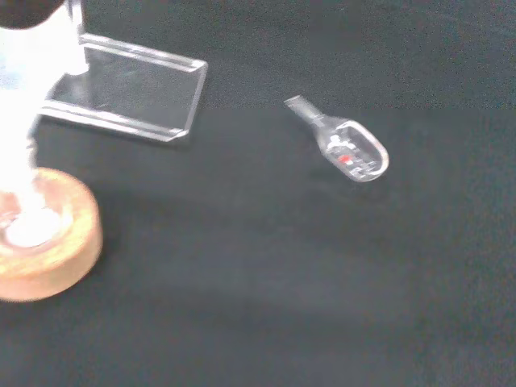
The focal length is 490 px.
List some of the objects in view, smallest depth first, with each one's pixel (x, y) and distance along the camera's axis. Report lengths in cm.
round wooden base: [46, 270], 27.3 cm
clear plastic scoop: [347, 144], 40.6 cm
clear acrylic stand: [108, 84], 41.1 cm

